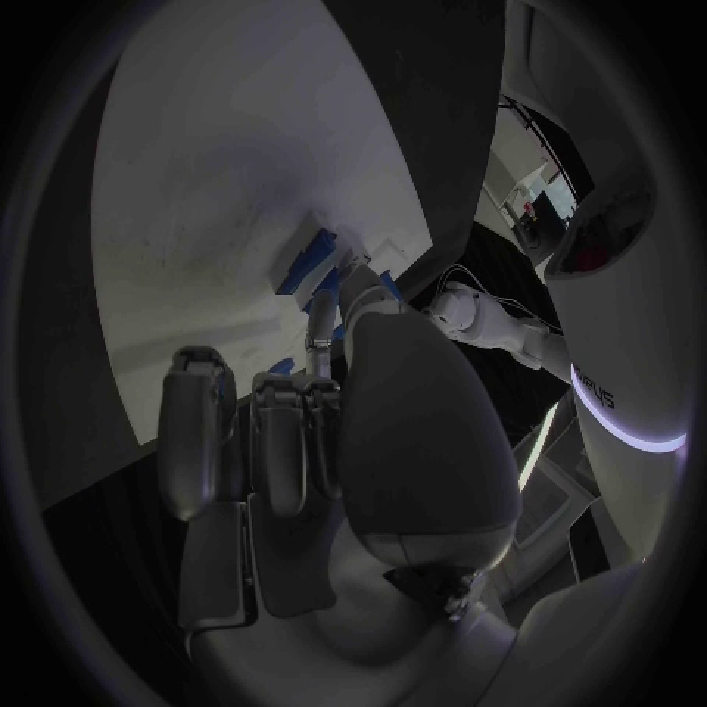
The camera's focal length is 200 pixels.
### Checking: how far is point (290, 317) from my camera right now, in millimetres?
Approx. 223 millimetres

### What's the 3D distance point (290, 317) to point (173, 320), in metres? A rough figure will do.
Approx. 0.13 metres

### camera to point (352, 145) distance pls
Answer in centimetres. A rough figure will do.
Approx. 9 centimetres

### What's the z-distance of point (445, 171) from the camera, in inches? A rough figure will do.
Approx. 6 inches

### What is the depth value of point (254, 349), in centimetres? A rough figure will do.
Approx. 20 centimetres

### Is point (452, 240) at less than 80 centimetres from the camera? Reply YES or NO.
YES

